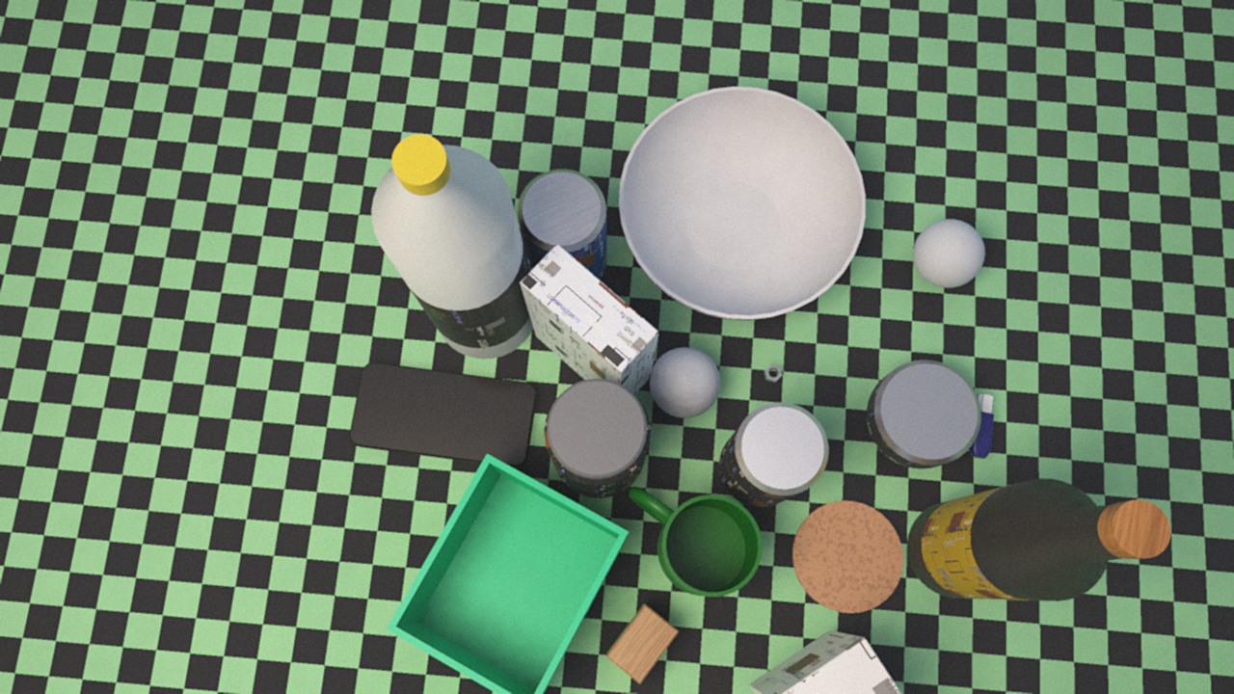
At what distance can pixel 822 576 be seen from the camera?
819 millimetres

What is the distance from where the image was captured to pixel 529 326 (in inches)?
33.39

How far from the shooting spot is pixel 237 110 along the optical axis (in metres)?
0.912

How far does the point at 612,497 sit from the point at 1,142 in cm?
61.9

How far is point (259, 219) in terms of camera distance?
2.916 ft

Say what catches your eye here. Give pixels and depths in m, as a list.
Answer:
- bin [508,581]: 0.818 m
- box [588,322]: 0.706 m

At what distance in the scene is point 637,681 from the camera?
76.7 centimetres

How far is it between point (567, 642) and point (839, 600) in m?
0.228

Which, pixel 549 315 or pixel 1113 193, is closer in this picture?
pixel 549 315

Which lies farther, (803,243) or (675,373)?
(803,243)

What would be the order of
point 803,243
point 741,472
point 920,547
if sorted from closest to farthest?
1. point 741,472
2. point 920,547
3. point 803,243

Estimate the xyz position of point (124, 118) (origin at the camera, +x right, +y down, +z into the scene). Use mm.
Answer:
(-434, -202, 910)

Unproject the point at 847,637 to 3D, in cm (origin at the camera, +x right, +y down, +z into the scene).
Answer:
(16.5, 20.7, 73.6)

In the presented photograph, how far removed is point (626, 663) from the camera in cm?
76.9

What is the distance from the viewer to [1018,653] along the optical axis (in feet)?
2.657

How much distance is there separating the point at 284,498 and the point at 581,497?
0.789 feet

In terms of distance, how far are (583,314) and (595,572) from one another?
0.231 m

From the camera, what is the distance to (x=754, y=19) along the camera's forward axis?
934 millimetres
